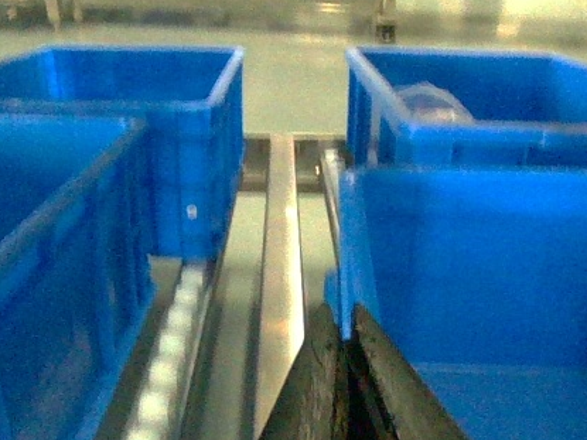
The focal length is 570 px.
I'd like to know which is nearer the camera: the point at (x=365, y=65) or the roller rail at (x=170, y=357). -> the roller rail at (x=170, y=357)
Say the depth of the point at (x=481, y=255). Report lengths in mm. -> 395 millimeters
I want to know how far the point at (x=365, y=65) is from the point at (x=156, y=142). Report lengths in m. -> 0.347 meters
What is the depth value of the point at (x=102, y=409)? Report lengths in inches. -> 15.7 inches
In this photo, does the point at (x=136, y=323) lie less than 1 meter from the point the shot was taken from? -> yes
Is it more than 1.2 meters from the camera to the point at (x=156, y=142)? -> no
